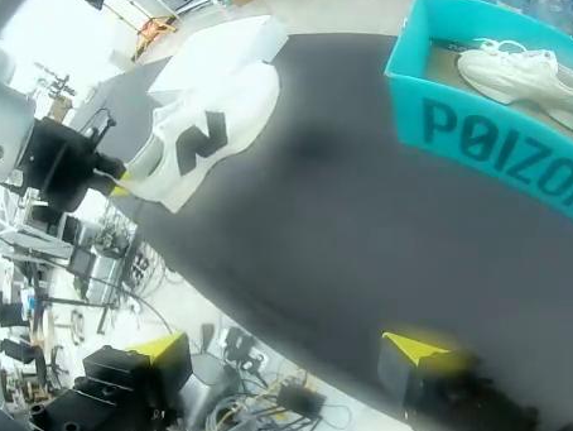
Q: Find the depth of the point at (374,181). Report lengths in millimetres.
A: 416 millimetres or so.
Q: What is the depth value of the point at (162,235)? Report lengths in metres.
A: It's about 0.613 metres away.
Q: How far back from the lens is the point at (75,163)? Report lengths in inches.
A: It's roughly 8.4 inches from the lens.
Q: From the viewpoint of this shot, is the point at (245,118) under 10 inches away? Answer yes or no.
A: No.
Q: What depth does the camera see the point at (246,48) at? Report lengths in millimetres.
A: Roughly 556 millimetres.
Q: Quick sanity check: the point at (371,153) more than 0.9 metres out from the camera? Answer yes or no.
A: No.
